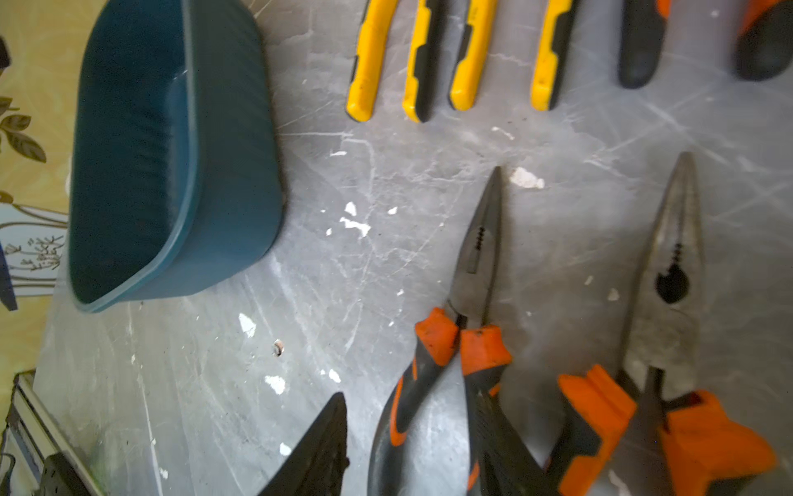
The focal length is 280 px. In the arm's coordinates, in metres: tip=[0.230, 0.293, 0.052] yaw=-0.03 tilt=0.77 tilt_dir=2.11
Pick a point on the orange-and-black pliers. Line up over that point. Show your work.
Orange-and-black pliers: pixel (717, 453)
Where the gripper would land: (449, 376)
Offset right in the image ≈ 0.085 m
Offset up in the image ≈ -0.005 m
Image right, in the arm's axes = (cos(yaw), sin(yaw)) = (cos(-0.03), sin(-0.03)) = (1.000, -0.030)
Image up, in the arm's axes = (-sin(yaw), cos(yaw)) = (0.030, 1.000)
Move = offset right * image right + offset up * image up = 0.085 * (1.000, -0.030) + (-0.005) * (0.030, 1.000) = (0.085, -0.008) m
Target = tip + move = (0.230, 0.293) + (0.085, -0.008) = (0.315, 0.285) m
Distance to move = sqrt(0.085^2 + (-0.008)^2) = 0.085 m
Lined up already (within 0.02 m)? 0.085 >= 0.02, so no
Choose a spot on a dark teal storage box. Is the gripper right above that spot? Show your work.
Dark teal storage box: pixel (188, 191)
Where the gripper would land: (449, 376)
Offset right in the image ≈ -0.112 m
Offset up in the image ≈ 0.084 m
Image right, in the arm's axes = (cos(yaw), sin(yaw)) = (cos(-0.03), sin(-0.03)) = (1.000, -0.030)
Image up, in the arm's axes = (-sin(yaw), cos(yaw)) = (0.030, 1.000)
Move = offset right * image right + offset up * image up = -0.112 * (1.000, -0.030) + 0.084 * (0.030, 1.000) = (-0.109, 0.087) m
Target = tip + move = (0.230, 0.293) + (-0.109, 0.087) = (0.121, 0.380) m
Distance to move = sqrt((-0.109)^2 + 0.087^2) = 0.139 m
Lined up (within 0.02 m)? 0.139 >= 0.02, so no
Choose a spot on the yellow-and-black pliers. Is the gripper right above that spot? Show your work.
Yellow-and-black pliers: pixel (464, 100)
Where the gripper would land: (449, 376)
Offset right in the image ≈ 0.014 m
Offset up in the image ≈ 0.125 m
Image right, in the arm's axes = (cos(yaw), sin(yaw)) = (cos(-0.03), sin(-0.03)) = (1.000, -0.030)
Image up, in the arm's axes = (-sin(yaw), cos(yaw)) = (0.030, 1.000)
Move = offset right * image right + offset up * image up = 0.014 * (1.000, -0.030) + 0.125 * (0.030, 1.000) = (0.018, 0.125) m
Target = tip + move = (0.230, 0.293) + (0.018, 0.125) = (0.248, 0.418) m
Distance to move = sqrt(0.018^2 + 0.125^2) = 0.126 m
Lined up (within 0.02 m)? 0.126 >= 0.02, so no
